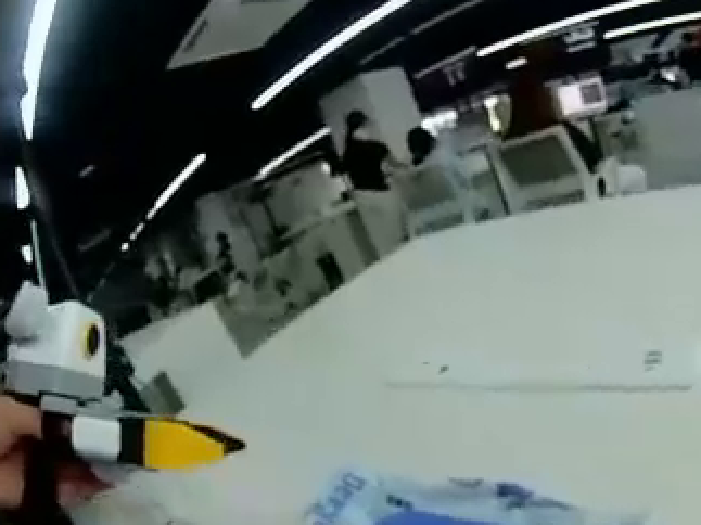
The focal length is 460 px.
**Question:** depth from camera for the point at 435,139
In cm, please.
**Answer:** 295.0

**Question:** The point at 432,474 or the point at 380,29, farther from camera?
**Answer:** point at 380,29

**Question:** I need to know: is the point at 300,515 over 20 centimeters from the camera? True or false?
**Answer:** True

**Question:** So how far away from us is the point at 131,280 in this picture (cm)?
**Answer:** 487.4

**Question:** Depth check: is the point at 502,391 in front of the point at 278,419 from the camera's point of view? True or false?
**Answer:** True

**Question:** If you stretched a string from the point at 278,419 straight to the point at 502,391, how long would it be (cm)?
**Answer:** 27.5

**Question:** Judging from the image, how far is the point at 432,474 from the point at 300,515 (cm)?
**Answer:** 11.3

